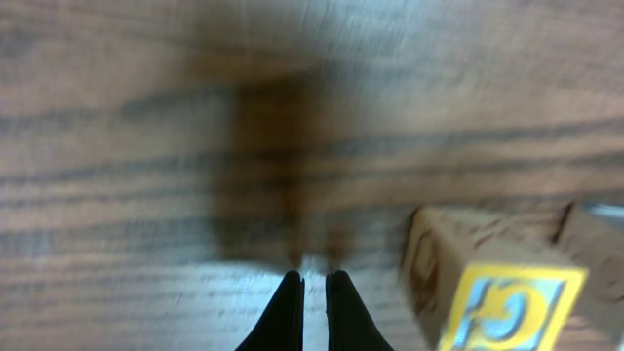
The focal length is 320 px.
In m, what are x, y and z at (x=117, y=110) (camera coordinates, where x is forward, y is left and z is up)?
(0.084, 0.052, 0.018)

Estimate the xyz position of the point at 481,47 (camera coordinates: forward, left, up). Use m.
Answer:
(0.084, -0.045, 0.034)

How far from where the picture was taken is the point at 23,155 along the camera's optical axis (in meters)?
0.086

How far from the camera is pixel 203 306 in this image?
106mm

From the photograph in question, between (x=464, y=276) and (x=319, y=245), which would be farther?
(x=319, y=245)

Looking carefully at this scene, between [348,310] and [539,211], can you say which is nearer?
[348,310]

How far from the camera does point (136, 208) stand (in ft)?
0.305

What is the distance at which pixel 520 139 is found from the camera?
93 mm

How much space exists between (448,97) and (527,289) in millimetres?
52

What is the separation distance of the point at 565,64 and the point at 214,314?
0.131 m

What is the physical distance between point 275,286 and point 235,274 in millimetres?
14

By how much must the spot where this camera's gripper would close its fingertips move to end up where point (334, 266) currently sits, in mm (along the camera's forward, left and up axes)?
(8, -8, 4)

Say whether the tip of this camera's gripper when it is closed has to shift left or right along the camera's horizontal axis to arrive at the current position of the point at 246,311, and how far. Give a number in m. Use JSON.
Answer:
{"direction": "left", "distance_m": 0.022}

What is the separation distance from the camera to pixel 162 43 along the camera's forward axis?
7.9cm

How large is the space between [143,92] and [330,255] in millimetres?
72

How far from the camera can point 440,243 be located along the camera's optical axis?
82 mm

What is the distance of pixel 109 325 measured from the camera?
0.348ft

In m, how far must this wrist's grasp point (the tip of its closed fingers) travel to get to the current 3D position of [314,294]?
0.013

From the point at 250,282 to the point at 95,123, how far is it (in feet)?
0.213

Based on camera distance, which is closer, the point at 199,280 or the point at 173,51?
the point at 173,51

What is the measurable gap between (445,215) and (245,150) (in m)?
0.061

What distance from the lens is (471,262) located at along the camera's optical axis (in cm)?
7.1

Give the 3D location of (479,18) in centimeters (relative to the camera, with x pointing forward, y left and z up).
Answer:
(8.1, -4.3, 4.1)

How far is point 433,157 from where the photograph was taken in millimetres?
93
